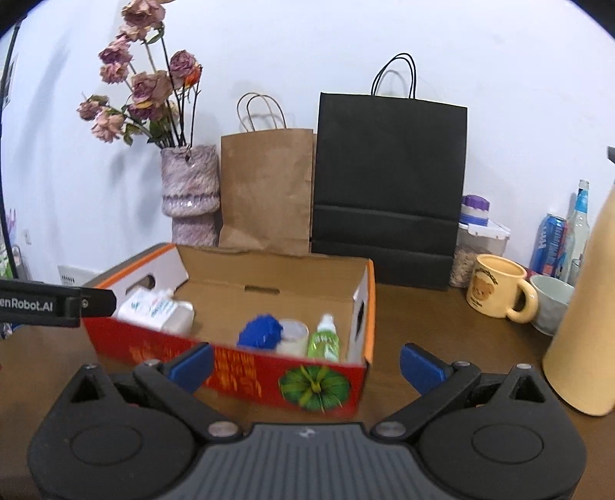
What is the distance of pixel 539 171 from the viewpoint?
43.6 cm

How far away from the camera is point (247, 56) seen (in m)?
0.482

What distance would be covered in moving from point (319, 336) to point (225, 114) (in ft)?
1.757

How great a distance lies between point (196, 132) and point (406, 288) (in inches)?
22.71

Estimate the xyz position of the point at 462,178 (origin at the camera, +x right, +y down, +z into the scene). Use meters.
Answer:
(0.249, -0.162, 0.397)

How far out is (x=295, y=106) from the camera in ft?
1.690

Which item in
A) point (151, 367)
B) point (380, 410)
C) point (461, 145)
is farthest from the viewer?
point (461, 145)

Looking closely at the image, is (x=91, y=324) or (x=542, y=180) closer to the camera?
(x=91, y=324)

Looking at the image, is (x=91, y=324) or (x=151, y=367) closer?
(x=151, y=367)

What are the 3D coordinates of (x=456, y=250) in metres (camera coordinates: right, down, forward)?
(0.263, -0.049, 0.463)

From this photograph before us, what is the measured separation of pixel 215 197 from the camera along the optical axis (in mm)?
568

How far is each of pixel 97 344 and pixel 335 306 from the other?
33.1cm

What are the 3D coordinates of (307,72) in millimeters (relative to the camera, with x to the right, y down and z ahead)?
(-3, -421, 477)

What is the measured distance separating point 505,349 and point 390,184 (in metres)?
0.309

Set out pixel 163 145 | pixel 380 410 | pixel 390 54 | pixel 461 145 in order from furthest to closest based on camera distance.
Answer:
1. pixel 163 145
2. pixel 390 54
3. pixel 461 145
4. pixel 380 410

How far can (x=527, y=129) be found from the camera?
409 mm

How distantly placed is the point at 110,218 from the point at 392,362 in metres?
0.903

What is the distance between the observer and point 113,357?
27.3 cm

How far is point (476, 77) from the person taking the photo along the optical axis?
15.66 inches

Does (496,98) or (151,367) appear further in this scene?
(496,98)

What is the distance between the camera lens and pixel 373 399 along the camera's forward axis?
25.5 centimetres

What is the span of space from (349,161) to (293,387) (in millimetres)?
364

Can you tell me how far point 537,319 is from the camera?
339 millimetres
